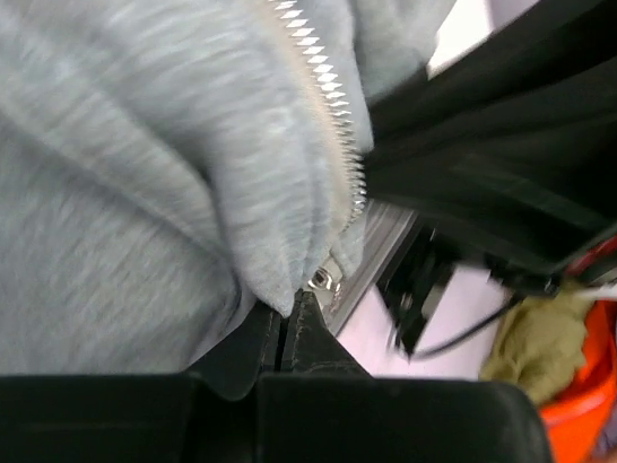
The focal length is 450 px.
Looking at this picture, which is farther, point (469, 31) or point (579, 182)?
point (469, 31)

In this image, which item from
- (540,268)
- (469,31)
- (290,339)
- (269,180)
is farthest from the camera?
(469,31)

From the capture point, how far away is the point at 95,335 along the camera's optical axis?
0.140 metres

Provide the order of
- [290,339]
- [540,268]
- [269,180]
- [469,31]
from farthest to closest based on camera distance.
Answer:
[469,31] → [540,268] → [269,180] → [290,339]

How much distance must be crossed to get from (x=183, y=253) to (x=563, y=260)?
0.118 meters

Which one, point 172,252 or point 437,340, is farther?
point 437,340

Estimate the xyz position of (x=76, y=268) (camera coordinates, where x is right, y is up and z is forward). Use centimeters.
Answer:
(-7.1, -1.1, 13.4)

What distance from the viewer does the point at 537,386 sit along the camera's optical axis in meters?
0.607

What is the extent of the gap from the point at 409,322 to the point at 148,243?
351 millimetres

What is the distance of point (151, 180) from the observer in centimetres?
12.2

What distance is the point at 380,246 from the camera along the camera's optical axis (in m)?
0.391

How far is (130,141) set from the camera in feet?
0.388

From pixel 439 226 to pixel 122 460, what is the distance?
0.423 ft

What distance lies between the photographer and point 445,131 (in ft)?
0.390

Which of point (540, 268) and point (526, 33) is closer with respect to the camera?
point (526, 33)

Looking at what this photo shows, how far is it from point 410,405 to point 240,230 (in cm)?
9.3

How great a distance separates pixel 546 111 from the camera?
0.109 meters

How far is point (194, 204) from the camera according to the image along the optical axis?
12.4 centimetres

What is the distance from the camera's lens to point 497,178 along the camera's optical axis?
12.7 cm

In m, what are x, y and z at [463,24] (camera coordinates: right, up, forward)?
(0.159, 0.211, 0.459)

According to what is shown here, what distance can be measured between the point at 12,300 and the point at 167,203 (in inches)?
2.51

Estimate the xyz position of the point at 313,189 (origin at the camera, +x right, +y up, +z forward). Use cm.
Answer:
(0.1, 1.2, 12.4)

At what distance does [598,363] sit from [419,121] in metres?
0.632
